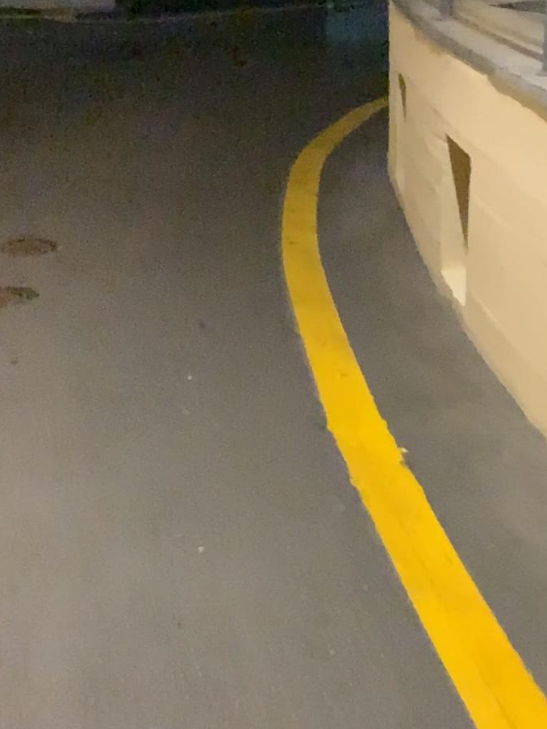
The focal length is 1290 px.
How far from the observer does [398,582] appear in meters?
2.79

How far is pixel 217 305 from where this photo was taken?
4.54 m

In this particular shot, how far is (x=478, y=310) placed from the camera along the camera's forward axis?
406cm

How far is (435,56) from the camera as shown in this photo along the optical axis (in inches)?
177

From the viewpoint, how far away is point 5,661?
258 cm

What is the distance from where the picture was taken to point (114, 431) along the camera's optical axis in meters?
3.58

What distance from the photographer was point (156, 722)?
2.38m

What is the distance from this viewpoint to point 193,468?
3.36 meters

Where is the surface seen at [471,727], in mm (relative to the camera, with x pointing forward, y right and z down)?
(2322, 361, 663)

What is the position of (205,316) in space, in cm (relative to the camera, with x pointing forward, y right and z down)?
(443, -23, -16)

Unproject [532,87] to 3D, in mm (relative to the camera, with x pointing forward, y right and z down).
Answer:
(3369, 681, -730)

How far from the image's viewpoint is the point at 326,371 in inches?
140
